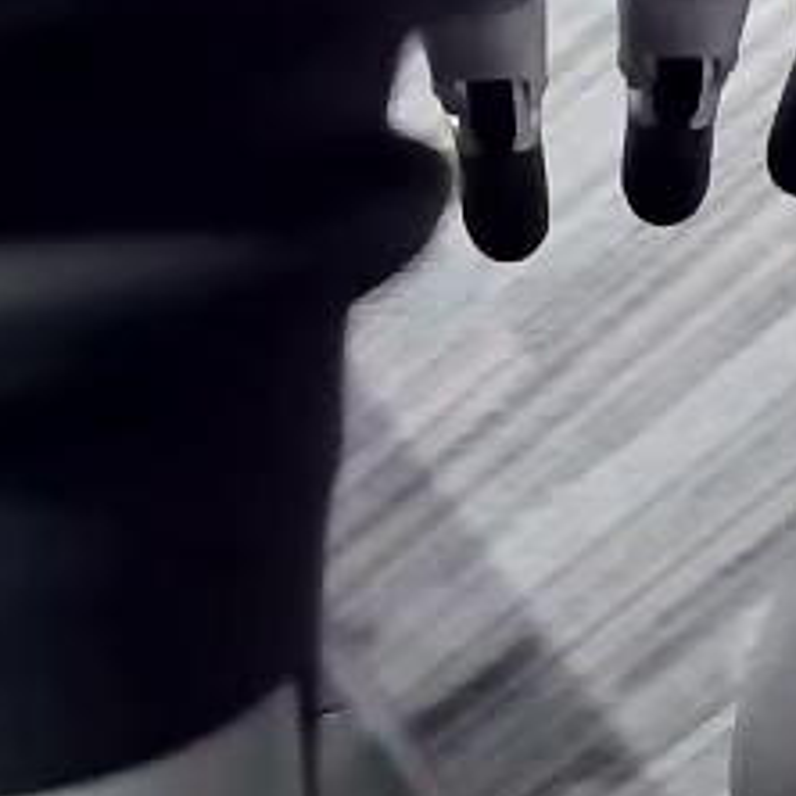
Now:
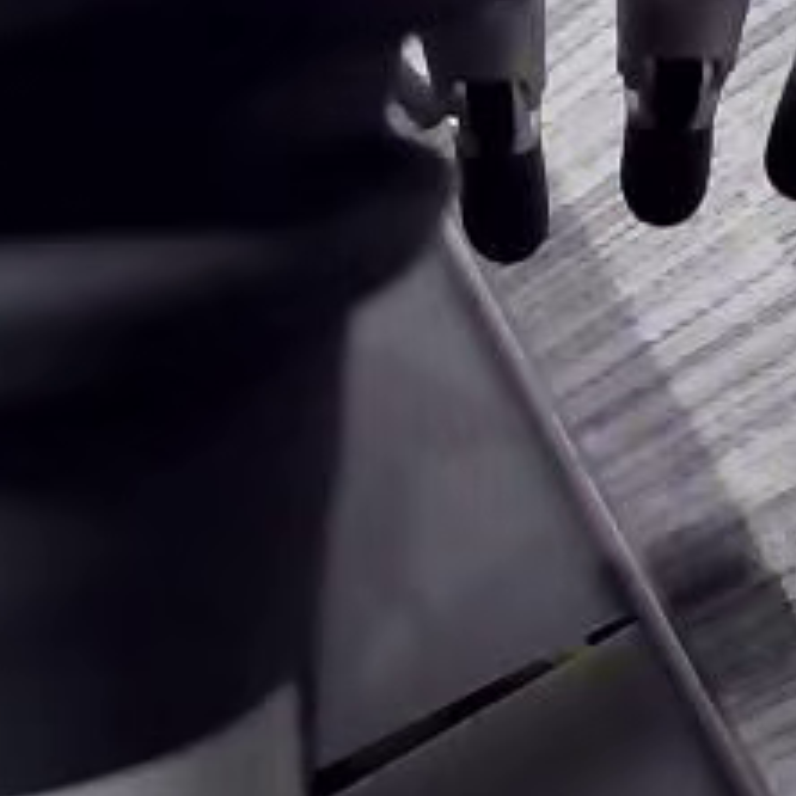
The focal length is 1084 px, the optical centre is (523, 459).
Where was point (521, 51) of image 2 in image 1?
on the gripper
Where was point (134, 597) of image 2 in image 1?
on the gripper
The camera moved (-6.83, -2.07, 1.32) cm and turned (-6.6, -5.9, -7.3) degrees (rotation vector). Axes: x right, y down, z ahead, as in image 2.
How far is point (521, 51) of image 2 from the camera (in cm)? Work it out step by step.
In image 1: it moves with the camera, so can't triangulate
Estimated depth: about 13.9 cm
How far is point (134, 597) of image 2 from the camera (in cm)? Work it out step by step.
In image 1: it moves with the camera, so can't triangulate
Estimated depth: about 6.2 cm
